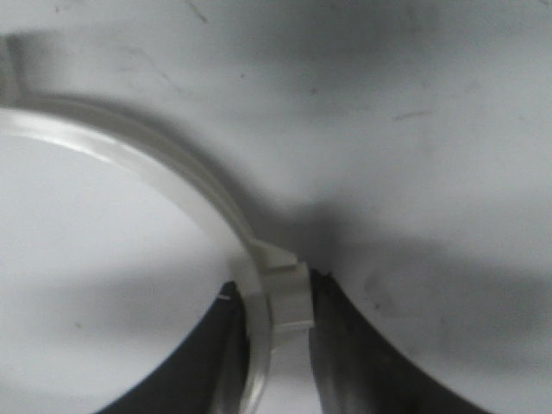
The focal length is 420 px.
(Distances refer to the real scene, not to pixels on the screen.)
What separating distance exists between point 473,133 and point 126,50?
93 millimetres

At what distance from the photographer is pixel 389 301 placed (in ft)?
0.42

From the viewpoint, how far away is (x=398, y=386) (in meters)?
0.07

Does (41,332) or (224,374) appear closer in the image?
(224,374)

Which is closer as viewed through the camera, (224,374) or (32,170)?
(224,374)

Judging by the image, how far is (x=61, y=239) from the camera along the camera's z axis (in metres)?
0.12

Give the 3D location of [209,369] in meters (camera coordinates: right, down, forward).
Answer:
(-0.011, 0.030, 0.074)

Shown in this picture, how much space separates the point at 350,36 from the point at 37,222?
0.10 m

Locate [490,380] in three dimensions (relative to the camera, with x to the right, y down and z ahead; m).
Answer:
(0.070, 0.059, 0.137)

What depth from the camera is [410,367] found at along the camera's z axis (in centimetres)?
8.3

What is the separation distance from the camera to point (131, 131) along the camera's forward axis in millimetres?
107

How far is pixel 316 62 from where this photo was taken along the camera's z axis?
11.0 cm

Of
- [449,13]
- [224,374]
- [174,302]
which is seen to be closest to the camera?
[224,374]

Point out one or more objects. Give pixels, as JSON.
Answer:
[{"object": "band", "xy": [155, 168]}]

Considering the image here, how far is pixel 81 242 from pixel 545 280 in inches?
5.39

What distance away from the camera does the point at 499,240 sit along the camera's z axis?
124mm

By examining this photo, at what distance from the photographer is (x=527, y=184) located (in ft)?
0.39

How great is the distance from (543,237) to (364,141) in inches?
2.37
